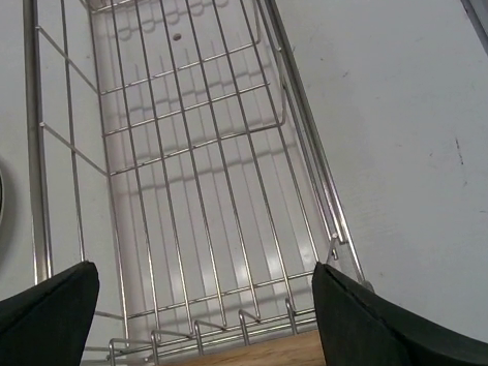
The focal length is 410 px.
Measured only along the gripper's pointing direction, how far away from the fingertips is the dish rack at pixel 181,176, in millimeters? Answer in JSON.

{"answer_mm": 196}

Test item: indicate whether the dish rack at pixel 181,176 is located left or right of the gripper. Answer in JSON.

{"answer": "left"}

